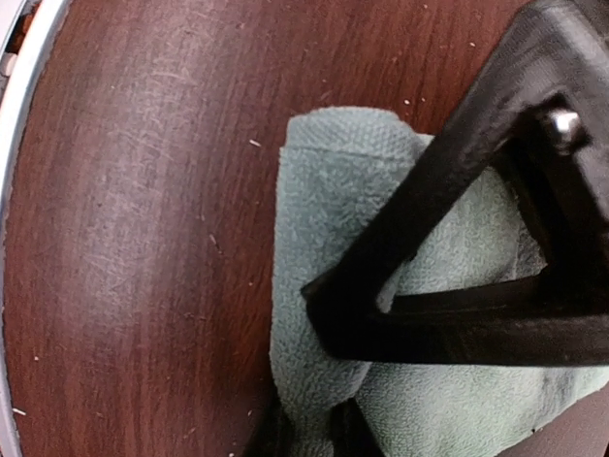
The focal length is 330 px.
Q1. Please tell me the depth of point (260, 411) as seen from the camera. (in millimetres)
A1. around 99mm

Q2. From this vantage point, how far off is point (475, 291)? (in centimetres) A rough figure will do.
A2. around 7cm

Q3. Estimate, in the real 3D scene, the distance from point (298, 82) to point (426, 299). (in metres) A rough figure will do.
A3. around 0.07m

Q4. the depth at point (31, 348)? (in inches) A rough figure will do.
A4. around 3in

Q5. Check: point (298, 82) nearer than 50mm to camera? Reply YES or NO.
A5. NO

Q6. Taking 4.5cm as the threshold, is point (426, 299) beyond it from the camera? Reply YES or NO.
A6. YES

